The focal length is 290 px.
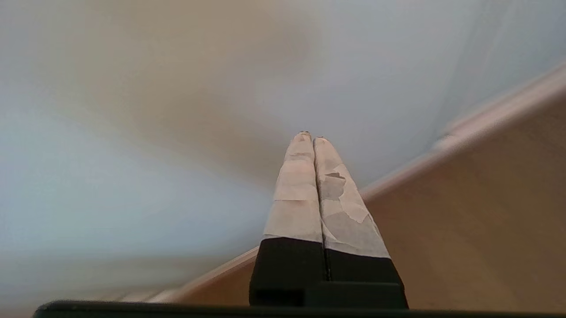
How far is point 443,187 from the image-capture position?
0.813 metres

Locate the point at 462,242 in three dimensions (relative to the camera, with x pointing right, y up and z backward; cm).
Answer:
(46.9, -22.6, -75.1)

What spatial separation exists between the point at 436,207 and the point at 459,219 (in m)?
0.064

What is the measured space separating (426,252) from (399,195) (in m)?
0.169

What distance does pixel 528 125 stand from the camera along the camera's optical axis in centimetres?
80.5

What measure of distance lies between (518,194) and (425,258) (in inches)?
11.96

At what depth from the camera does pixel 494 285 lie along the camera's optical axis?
27.52 inches

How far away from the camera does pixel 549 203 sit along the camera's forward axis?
73.7 cm

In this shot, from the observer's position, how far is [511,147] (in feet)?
2.647

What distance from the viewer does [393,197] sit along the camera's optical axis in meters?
0.832

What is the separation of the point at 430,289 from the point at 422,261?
0.227 feet

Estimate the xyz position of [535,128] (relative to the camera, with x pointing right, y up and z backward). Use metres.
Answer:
(0.717, 0.085, -0.811)

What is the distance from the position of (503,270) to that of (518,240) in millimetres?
90

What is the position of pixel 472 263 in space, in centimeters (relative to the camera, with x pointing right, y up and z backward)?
(48.3, -27.2, -72.7)

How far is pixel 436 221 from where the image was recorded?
2.578 feet

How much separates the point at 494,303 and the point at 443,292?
111mm

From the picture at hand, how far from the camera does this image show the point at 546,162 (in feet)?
2.545

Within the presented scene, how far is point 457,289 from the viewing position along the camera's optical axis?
0.713 metres
